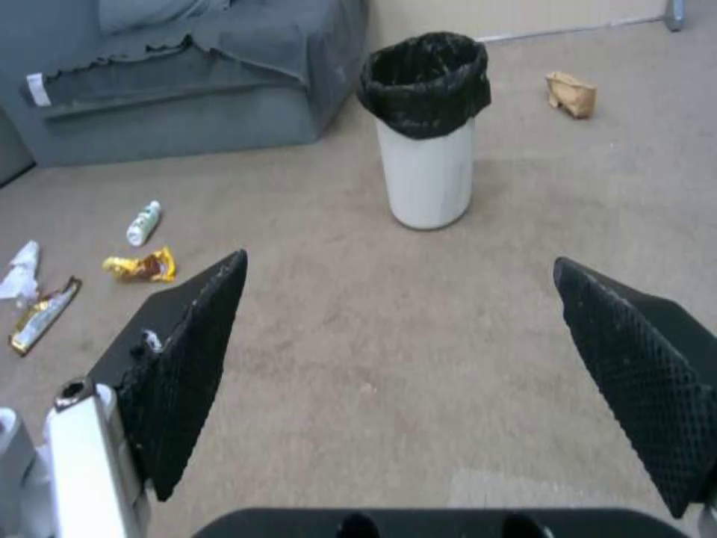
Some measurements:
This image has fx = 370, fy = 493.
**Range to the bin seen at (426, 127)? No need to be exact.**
Approximately 705 mm.

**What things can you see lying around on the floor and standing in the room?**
Sofa, bin, wrappers, small bottle, crumpled paper bag

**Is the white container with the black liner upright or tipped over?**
Upright

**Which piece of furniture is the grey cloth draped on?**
Sofa

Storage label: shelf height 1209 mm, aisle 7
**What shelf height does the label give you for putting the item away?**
1209 mm

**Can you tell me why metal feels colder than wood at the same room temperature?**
Metal conducts heat away from your skin faster than wood does.

